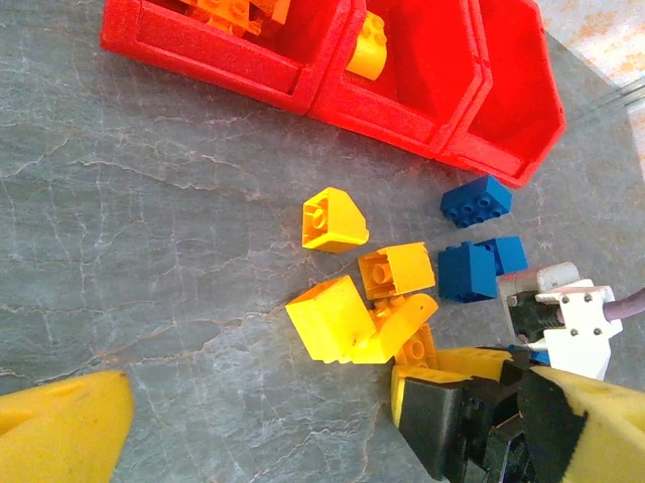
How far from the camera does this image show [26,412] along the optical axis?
0.072 metres

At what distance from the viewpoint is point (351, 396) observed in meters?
0.254

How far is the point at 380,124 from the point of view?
0.281m

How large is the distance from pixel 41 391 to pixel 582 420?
10.4 centimetres

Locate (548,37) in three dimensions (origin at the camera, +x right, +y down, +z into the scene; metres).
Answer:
(0.357, -0.317, 0.606)

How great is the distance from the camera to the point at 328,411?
0.794ft

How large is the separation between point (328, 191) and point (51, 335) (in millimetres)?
163

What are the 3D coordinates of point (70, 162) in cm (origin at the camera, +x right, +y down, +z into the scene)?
(-12.5, -4.1, 19.9)

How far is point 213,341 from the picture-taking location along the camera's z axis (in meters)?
0.215

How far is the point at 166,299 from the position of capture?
208 millimetres

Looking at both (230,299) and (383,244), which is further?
(383,244)

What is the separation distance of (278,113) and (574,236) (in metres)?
0.408

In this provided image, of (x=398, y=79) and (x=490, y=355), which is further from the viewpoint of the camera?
(x=398, y=79)

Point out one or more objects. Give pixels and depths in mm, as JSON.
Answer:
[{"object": "tabletop", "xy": [151, 252], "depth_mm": 209}]

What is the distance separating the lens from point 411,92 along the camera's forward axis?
0.339 metres

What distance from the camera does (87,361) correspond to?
0.182 metres

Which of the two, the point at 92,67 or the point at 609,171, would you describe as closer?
the point at 92,67

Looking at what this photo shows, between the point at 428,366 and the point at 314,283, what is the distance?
0.337 ft
